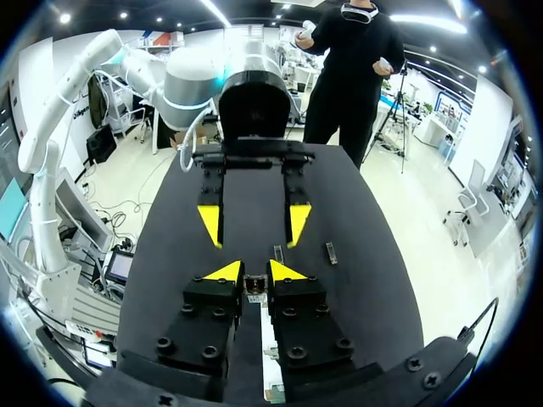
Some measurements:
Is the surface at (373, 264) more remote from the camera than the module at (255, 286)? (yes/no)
yes
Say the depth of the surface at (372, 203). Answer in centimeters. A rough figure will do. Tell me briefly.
About 46 cm from the camera.
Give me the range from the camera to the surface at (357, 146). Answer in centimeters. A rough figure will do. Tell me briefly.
89 cm, roughly.
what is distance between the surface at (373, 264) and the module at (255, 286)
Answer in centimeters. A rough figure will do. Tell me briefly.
approx 36 cm
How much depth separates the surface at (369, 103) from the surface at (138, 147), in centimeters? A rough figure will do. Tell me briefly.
I'd say 152 cm.
